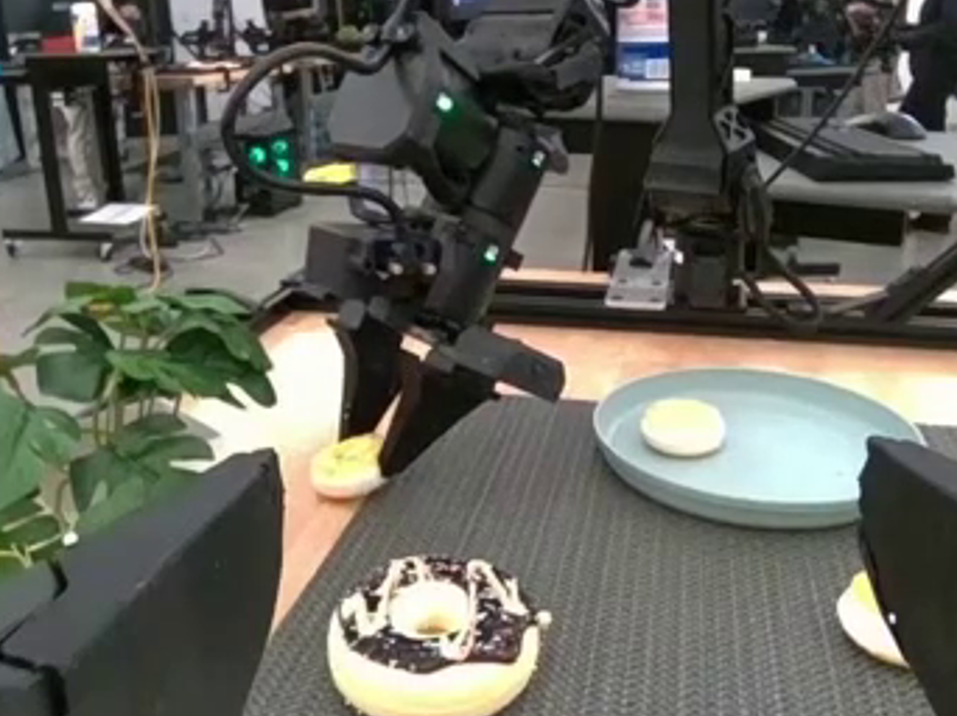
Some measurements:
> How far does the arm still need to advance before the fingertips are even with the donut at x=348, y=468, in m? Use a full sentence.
The remaining forward travel before the fingers are even with the donut at x=348, y=468 is 0.351 m.
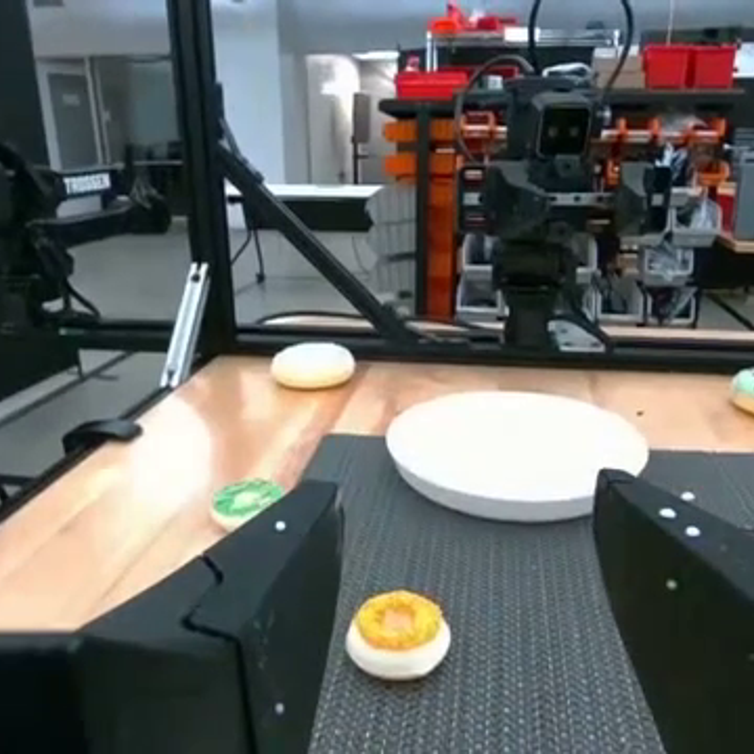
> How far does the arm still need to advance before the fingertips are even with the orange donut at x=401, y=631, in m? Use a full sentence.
The remaining forward travel before the fingers are even with the orange donut at x=401, y=631 is 0.167 m.
